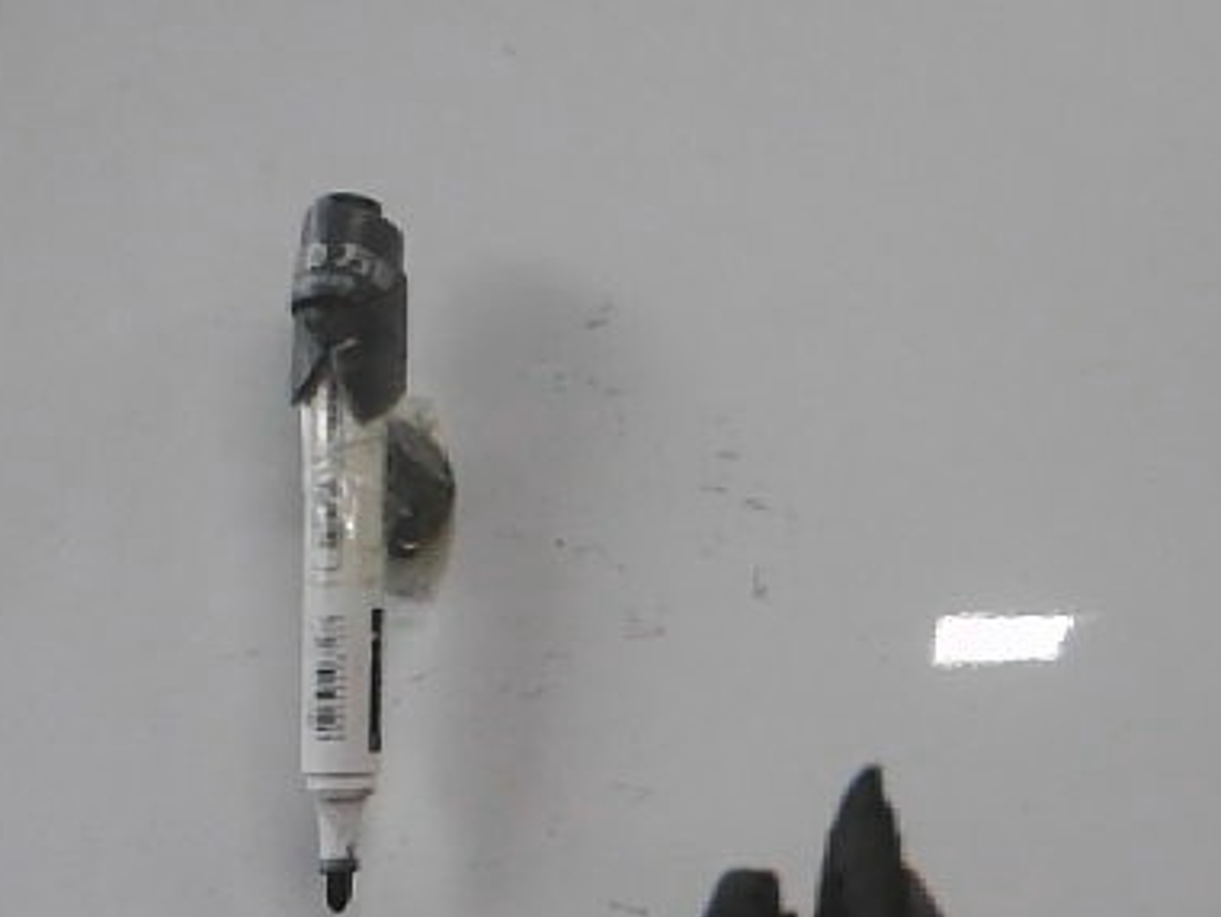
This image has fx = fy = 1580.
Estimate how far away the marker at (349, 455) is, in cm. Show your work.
Actual span ≈ 13.5 cm
Endpoints: (349, 197), (349, 896)
Span in the image = 896 - 197 = 699 px
Depth = focal length × actual span / span in the image = 1580 × 13.5 / 699 = 30.5 cm
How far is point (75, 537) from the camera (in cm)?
32.8
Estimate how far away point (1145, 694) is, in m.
0.316
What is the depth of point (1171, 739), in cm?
31.4
